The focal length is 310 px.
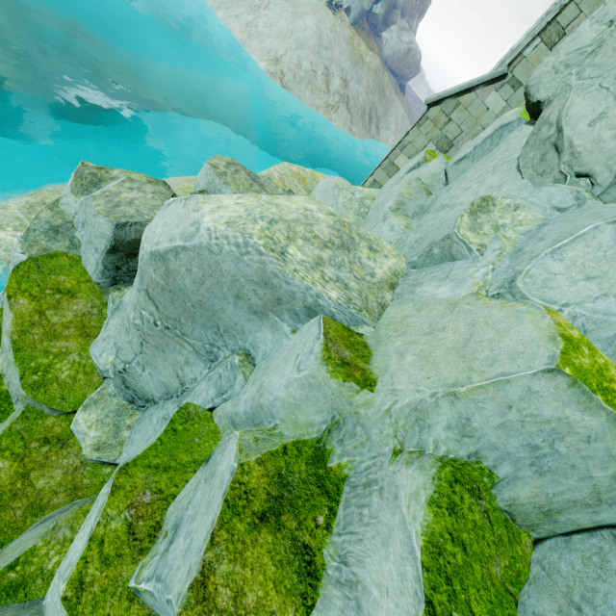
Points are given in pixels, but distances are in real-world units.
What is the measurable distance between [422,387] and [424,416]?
0.71 feet

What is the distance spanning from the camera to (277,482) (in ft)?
8.10

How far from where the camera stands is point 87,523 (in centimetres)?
280

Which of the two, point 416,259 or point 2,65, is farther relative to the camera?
point 2,65

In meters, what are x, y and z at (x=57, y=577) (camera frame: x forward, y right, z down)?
(2.54, -2.07, 2.22)

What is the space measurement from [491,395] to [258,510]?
1.87 metres

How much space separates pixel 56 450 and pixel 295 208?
19.0 feet

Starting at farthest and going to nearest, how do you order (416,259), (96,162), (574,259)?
(96,162) > (416,259) > (574,259)

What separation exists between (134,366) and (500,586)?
17.0 feet

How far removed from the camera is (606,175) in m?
3.50

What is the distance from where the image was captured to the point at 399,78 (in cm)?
4044

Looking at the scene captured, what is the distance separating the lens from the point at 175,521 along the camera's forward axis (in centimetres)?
275

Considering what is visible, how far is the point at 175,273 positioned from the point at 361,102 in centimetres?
3968

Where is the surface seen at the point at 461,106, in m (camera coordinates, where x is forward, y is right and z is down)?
(9.36, 4.67, -6.13)

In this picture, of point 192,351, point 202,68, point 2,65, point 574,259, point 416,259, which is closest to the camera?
point 574,259

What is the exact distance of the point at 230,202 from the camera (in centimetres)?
337

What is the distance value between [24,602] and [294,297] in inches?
206

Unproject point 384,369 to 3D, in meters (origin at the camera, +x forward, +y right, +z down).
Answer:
(2.69, 0.67, 0.53)

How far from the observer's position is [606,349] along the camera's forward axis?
2.45 m

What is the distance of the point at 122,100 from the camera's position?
75.3 feet

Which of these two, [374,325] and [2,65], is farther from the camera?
[2,65]

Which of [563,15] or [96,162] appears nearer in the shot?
[563,15]

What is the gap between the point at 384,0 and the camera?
1346 inches
